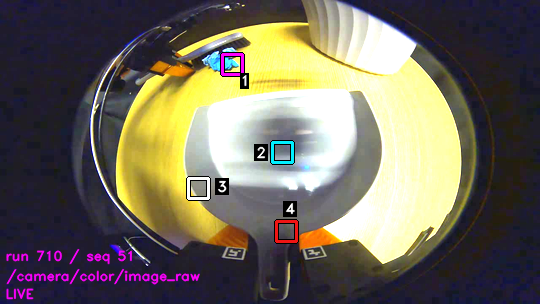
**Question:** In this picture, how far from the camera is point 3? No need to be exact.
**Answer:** 12 cm

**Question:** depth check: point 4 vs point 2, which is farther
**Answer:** point 2

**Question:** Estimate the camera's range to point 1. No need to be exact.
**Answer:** 17 cm

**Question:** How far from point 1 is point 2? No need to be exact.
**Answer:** 19 cm

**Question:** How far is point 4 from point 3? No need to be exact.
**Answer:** 9 cm

